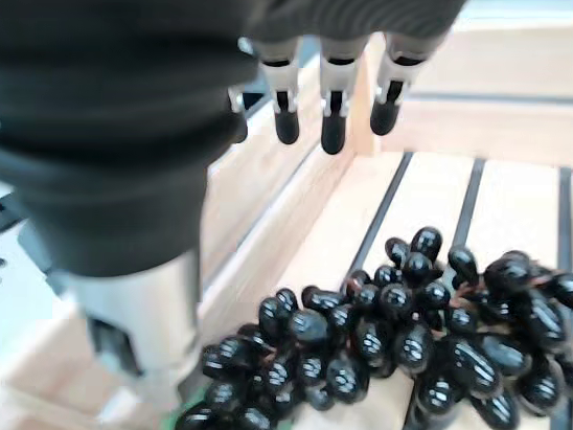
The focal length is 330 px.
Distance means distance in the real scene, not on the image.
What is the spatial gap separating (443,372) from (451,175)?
0.224 m

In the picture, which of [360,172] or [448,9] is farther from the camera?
[360,172]

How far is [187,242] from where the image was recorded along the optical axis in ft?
0.234

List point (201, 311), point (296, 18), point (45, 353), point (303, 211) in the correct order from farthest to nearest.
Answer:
point (303, 211) > point (201, 311) > point (45, 353) > point (296, 18)

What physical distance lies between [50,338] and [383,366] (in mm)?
160

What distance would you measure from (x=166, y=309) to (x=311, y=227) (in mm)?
254

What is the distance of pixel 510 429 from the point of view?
15.3 cm

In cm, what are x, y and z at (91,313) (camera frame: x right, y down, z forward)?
(-4.6, 2.3, 7.7)

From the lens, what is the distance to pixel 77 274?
67mm

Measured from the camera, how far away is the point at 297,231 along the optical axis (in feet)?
1.011

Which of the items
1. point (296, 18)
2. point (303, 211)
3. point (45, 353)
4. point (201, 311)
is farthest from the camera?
point (303, 211)

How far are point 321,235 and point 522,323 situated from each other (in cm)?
18.0

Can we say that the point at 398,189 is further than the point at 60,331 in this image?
Yes

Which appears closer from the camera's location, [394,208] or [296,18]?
[296,18]

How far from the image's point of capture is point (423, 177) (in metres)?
0.335

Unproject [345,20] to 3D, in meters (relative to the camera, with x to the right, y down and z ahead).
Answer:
(0.013, -0.041, 0.070)

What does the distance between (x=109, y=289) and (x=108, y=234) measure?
1.7 centimetres

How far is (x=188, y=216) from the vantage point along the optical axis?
0.219 ft

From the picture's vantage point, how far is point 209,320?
218 mm

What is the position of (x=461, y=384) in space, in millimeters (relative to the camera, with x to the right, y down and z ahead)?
(82, 79, 152)

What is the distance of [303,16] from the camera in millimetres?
68

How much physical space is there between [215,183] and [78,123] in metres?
0.171

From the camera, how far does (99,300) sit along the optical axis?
0.073m
